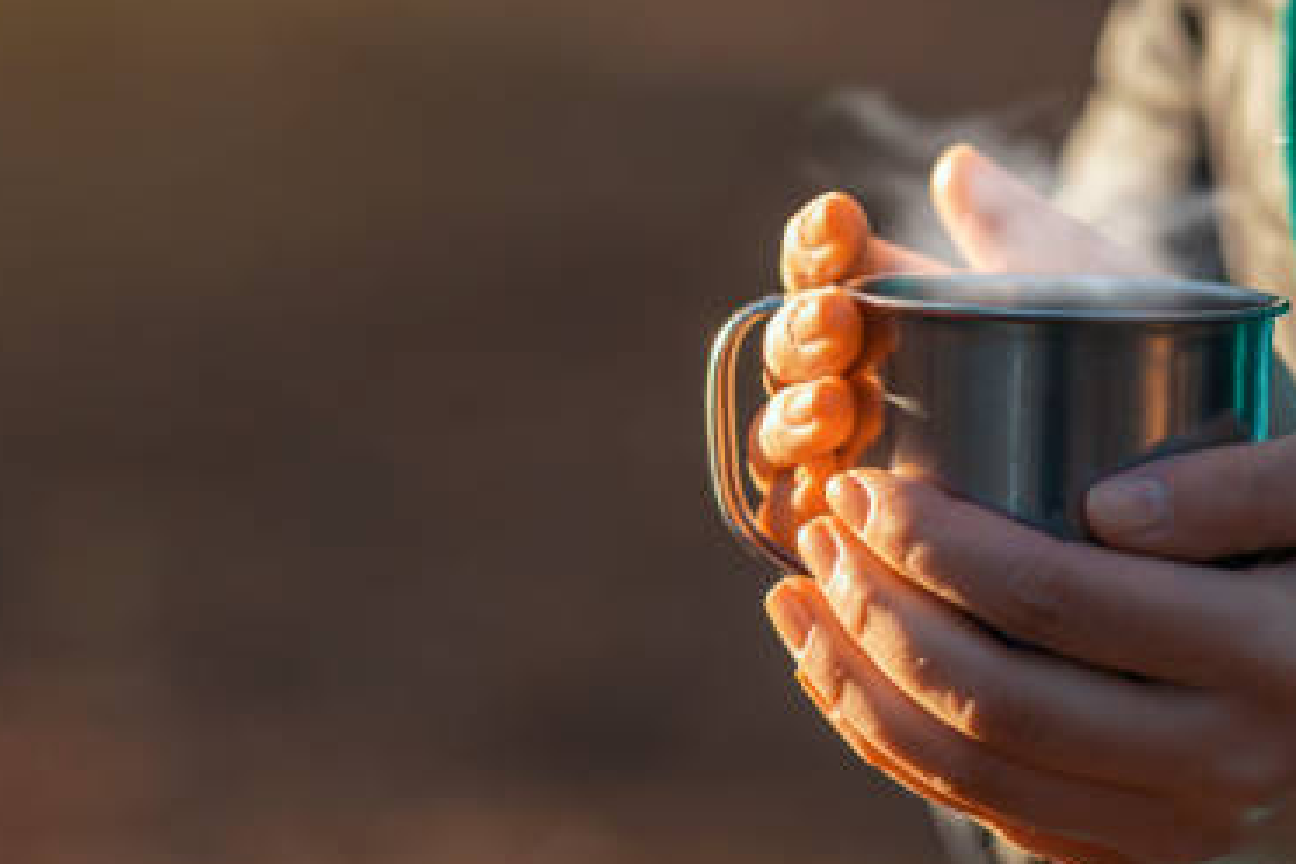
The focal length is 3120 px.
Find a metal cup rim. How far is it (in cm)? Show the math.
Pixel: (1067, 297)
Edge pixels: (851, 294), (1283, 304)
Span in the image = sqrt((1283 - 851)**2 + (304 - 294)**2) = 432 px
True span ~ 8.7 cm
Depth = focal length * true span / span in the image = 3120 * 8.7 / 432 = 62.8 cm
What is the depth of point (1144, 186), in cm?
82.8
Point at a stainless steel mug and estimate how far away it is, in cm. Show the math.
Pixel: (1022, 388)
Edge pixels: (708, 423), (1266, 353)
Span in the image = sqrt((1266 - 708)**2 + (423 - 353)**2) = 562 px
True span ~ 10.7 cm
Depth = focal length * true span / span in the image = 3120 * 10.7 / 562 = 59.4 cm
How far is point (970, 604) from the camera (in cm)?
58.6
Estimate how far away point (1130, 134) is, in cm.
84.5
